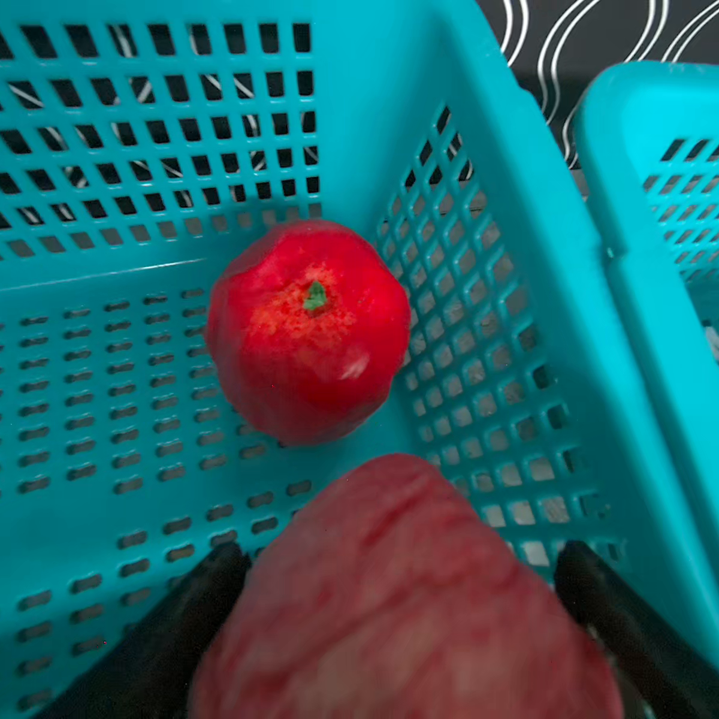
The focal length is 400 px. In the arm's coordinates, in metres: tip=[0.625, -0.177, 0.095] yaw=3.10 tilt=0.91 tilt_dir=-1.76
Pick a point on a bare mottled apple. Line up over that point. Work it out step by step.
Bare mottled apple: at (399, 615)
Going straight down, the gripper lands at: (405, 567)
Error right in the image ≈ -0.007 m
Error up in the image ≈ -0.004 m
Image right, in the arm's axes = (cos(yaw), sin(yaw)) = (cos(3.10), sin(3.10)) = (-0.999, 0.042)
Image up, in the arm's axes = (-sin(yaw), cos(yaw)) = (-0.042, -0.999)
Move = error right · image right + error up · image up = -0.007 · (-0.999, 0.042) + (-0.004) · (-0.042, -0.999) = (0.007, 0.004) m
New position = tip + move = (0.625, -0.177) + (0.007, 0.004) = (0.632, -0.173) m
Distance to move = √(0.007² + 0.004²) = 0.008 m
Lined up before the move (within 0.02 m)? 0.008 < 0.02, so yes
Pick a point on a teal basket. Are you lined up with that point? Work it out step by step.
Teal basket: at (25, 372)
Going straight down, the gripper lands at: (405, 567)
Error right in the image ≈ -0.139 m
Error up in the image ≈ 0.061 m
Image right, in the arm's axes = (cos(yaw), sin(yaw)) = (cos(3.10), sin(3.10)) = (-0.999, 0.042)
Image up, in the arm's axes = (-sin(yaw), cos(yaw)) = (-0.042, -0.999)
Move = error right · image right + error up · image up = -0.139 · (-0.999, 0.042) + 0.061 · (-0.042, -0.999) = (0.136, -0.067) m
New position = tip + move = (0.625, -0.177) + (0.136, -0.067) = (0.761, -0.244) m
Distance to move = √(0.136² + (-0.067)²) = 0.152 m
Lined up (within 0.02 m)? 0.152 ≥ 0.02, so no
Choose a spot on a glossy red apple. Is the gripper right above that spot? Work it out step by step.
Glossy red apple: at (307, 331)
Going straight down, the gripper lands at: (405, 567)
Error right in the image ≈ -0.028 m
Error up in the image ≈ 0.058 m
Image right, in the arm's axes = (cos(yaw), sin(yaw)) = (cos(3.10), sin(3.10)) = (-0.999, 0.042)
Image up, in the arm's axes = (-sin(yaw), cos(yaw)) = (-0.042, -0.999)
Move = error right · image right + error up · image up = -0.028 · (-0.999, 0.042) + 0.058 · (-0.042, -0.999) = (0.026, -0.059) m
New position = tip + move = (0.625, -0.177) + (0.026, -0.059) = (0.651, -0.236) m
Distance to move = √(0.026² + (-0.059)²) = 0.064 m
Lined up (within 0.02 m)? 0.064 ≥ 0.02, so no
